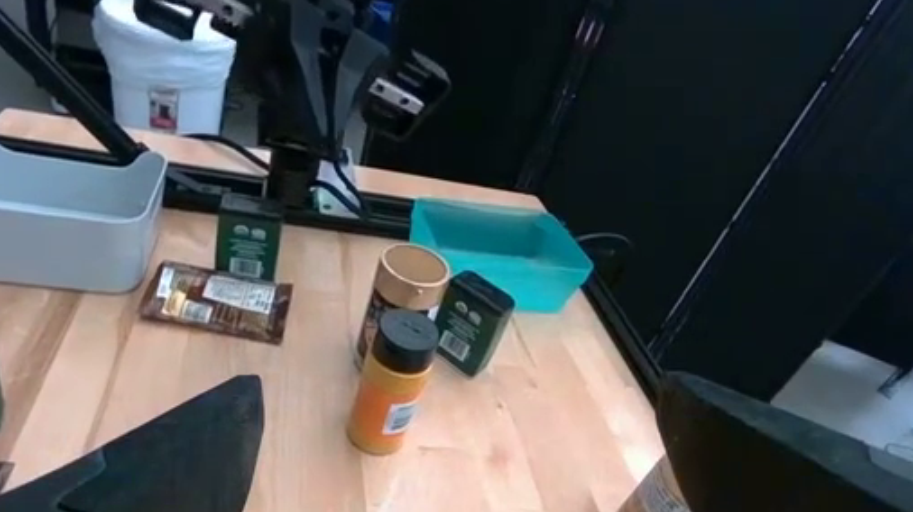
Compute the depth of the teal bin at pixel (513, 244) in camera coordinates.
Roughly 718 mm
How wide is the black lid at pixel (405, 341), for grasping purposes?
Roughly 39 mm
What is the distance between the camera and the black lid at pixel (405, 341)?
Roughly 389 mm
